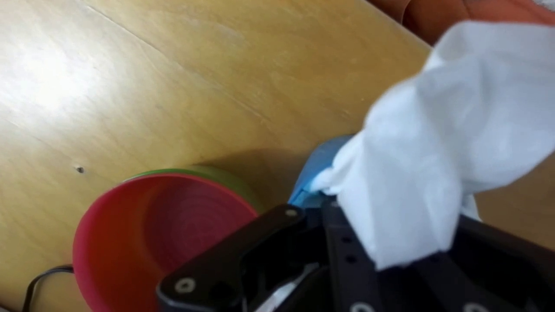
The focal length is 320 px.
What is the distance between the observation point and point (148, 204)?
215mm

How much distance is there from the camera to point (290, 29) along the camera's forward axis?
0.19 m

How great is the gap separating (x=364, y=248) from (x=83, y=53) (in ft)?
0.68

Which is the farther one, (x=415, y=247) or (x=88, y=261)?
(x=88, y=261)

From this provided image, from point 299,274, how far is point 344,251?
0.134 ft

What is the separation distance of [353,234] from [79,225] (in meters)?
0.15

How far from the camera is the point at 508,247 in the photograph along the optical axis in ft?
0.33

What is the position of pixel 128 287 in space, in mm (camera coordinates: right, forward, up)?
(-98, 207, -85)

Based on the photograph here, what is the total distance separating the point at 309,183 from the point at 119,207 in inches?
4.74

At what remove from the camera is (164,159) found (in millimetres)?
218

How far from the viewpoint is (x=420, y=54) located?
19.1 cm

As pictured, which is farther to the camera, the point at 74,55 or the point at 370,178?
the point at 74,55

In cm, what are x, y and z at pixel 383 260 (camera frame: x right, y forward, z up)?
(3.0, 9.3, -3.0)

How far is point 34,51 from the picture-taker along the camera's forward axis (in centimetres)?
20.4

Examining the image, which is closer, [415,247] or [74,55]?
[415,247]

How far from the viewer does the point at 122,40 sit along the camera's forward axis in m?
0.20

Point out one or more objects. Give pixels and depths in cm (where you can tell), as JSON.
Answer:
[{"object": "blue cup", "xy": [316, 165]}, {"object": "tissue", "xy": [416, 143], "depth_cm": 10.4}]

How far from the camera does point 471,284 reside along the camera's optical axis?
77 millimetres
